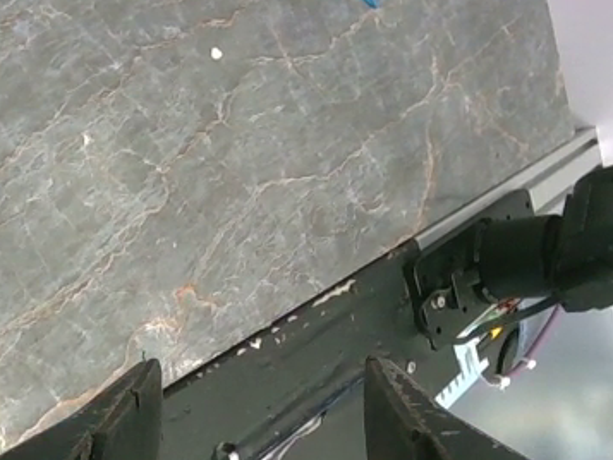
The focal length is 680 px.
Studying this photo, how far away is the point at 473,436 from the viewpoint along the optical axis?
9.9 cm

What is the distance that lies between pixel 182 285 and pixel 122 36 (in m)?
0.124

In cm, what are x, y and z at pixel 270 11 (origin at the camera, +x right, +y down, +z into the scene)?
(-2.2, -12.8, 40.8)

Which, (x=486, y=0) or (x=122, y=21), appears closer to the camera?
(x=122, y=21)

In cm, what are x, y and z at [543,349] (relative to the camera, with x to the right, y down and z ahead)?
(21.8, 11.0, 62.3)

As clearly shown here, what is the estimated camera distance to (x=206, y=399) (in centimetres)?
33.9

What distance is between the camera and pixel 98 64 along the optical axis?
31.7cm

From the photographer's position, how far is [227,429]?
346 mm

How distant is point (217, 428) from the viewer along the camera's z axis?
13.44 inches

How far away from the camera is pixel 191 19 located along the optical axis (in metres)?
0.362

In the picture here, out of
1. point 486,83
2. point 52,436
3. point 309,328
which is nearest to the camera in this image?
point 52,436

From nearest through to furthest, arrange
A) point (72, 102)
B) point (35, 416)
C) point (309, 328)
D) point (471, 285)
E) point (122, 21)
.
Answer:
point (35, 416)
point (72, 102)
point (122, 21)
point (309, 328)
point (471, 285)

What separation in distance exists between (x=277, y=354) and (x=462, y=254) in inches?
7.79

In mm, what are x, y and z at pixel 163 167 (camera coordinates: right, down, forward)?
(-72, -31, 338)

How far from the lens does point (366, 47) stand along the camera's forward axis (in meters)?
0.473

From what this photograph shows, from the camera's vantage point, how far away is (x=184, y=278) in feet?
1.113

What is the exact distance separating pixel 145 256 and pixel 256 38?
0.151 metres

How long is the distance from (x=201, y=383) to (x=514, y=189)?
1.230ft

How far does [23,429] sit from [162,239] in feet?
0.365

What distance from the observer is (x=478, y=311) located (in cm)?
52.5

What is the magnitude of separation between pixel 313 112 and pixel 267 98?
40 millimetres

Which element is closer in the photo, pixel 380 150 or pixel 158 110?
pixel 158 110
